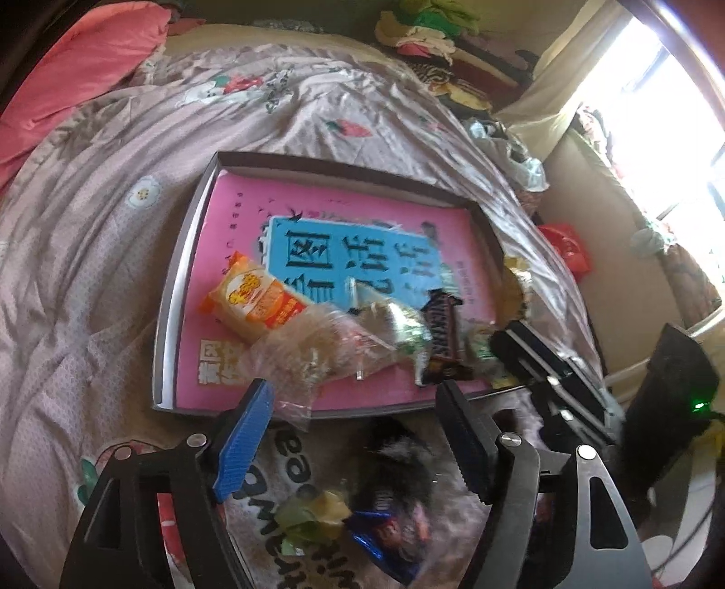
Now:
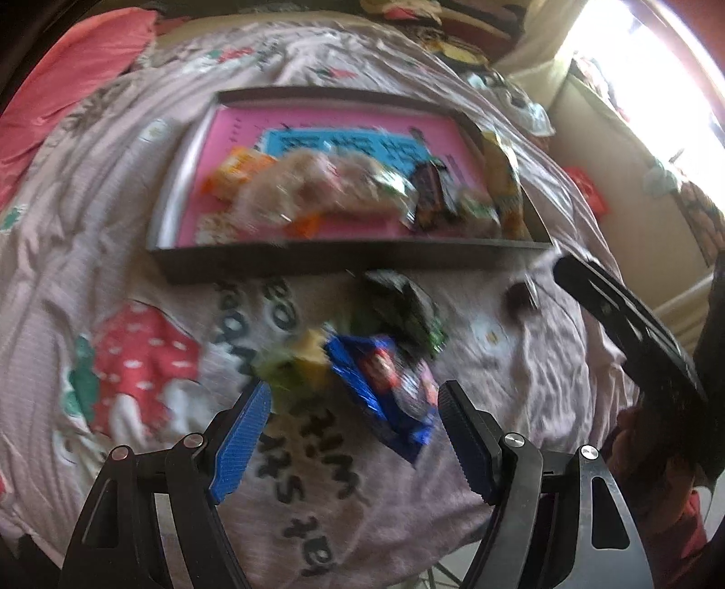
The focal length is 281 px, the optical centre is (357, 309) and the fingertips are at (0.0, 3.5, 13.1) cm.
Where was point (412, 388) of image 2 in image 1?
[410, 535]
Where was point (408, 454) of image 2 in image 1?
[404, 581]
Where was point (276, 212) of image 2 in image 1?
[291, 385]
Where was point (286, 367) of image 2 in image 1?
[307, 524]
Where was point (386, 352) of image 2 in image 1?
[394, 520]
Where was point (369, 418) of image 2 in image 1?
[376, 563]
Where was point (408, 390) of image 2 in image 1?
[407, 539]
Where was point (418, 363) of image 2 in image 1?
[414, 507]
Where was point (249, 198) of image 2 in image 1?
[262, 367]
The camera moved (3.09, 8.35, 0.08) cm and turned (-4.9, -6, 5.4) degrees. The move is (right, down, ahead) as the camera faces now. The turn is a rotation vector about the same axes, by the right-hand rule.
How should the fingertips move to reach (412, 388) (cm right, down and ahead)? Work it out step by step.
In image 1: (410, 535)
Lens distortion: too large to triangulate
Estimated depth ≈ 13.4 cm
Right of the camera ≈ 2.7 cm
Down from the camera ≈ 3.9 cm
Offset = (right, down, depth) - fingertips = (2.7, 3.9, 13.4) - (0.0, 3.5, 13.1) = (2.7, 0.4, 0.3) cm
Between the fingers? maybe
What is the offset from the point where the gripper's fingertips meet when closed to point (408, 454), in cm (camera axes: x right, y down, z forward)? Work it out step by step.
In image 1: (404, 581)
Lens distortion: too large to triangulate
Estimated depth ≈ 11.4 cm
Right of the camera ≈ 2.4 cm
Down from the camera ≈ 6.6 cm
Offset = (right, down, depth) - fingertips = (2.4, 6.6, 11.4) - (0.0, 3.5, 13.1) = (2.4, 3.1, -1.7) cm
Between the fingers? no
